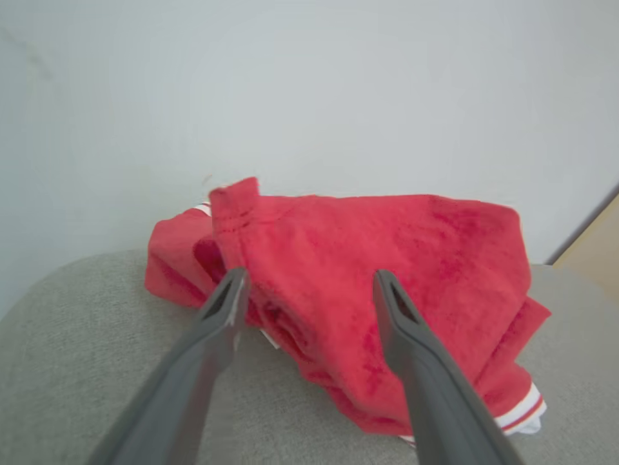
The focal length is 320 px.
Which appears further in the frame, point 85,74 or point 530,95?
point 530,95

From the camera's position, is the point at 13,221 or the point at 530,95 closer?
the point at 13,221

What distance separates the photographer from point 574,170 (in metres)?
0.61

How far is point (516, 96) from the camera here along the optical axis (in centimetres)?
45.3

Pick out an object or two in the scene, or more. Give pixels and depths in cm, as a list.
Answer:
- seat [63,361]: 16.6 cm

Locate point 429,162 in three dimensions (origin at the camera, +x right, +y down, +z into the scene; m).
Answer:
(0.179, -0.104, 0.474)

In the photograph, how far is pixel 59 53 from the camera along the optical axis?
0.27 metres

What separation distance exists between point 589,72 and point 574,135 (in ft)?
0.39

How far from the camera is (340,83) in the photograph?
36.7 centimetres

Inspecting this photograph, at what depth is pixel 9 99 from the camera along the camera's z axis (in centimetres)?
26.8

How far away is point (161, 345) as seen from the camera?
172 mm

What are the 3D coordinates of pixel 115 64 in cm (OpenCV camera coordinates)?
(-17.0, -14.7, 28.4)

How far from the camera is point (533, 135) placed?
511mm

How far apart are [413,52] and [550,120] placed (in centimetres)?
30.2

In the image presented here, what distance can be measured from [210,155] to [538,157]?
54.7cm

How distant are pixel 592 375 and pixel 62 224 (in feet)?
1.80

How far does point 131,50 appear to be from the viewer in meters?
0.28

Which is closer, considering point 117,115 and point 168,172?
point 117,115
